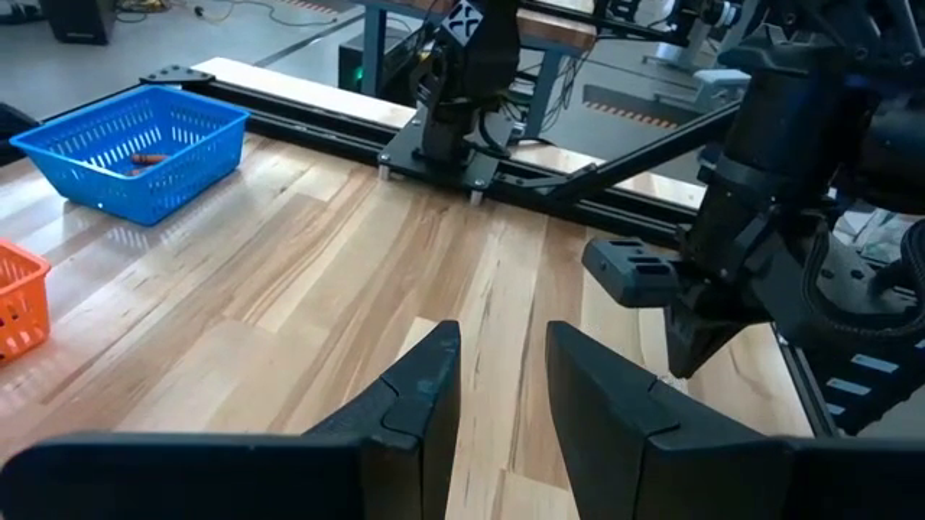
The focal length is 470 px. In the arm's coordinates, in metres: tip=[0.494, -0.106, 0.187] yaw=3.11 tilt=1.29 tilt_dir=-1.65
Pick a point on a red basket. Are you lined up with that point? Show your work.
Red basket: pixel (23, 267)
Going straight down, the gripper lands: below the picture
Gap right in the picture ≈ -0.260 m
Gap up in the picture ≈ 0.147 m
Picture right, in the arm's axes = (cos(yaw), sin(yaw)) = (cos(3.11), sin(3.11)) = (-1.000, 0.032)
Picture up, in the arm's axes = (-sin(yaw), cos(yaw)) = (-0.032, -1.000)
Move = gap right · picture right + gap up · picture up = -0.260 · (-1.000, 0.032) + 0.147 · (-0.032, -1.000) = (0.255, -0.155) m
New position = tip + move = (0.494, -0.106) + (0.255, -0.155) = (0.749, -0.261) m
Length of the move = √(0.255² + (-0.155)²) = 0.298 m
Lined up (within 0.02 m)? 0.298 ≥ 0.02, so no
